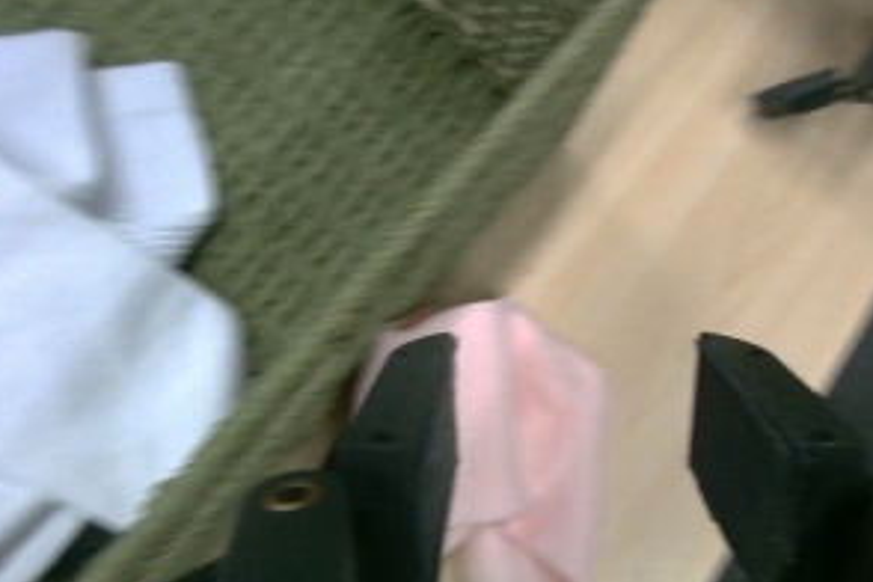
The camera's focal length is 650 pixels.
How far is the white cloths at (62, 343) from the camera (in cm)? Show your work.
Physical span ≈ 17.9 cm
Edge pixels: (62, 31), (62, 553)
Span in the image = 553 - 31 = 522 px
Depth = focal length · physical span / span in the image = 650 · 17.9 / 522 = 22.3 cm
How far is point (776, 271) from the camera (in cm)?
32.1
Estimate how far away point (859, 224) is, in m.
0.339
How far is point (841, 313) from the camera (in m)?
0.328
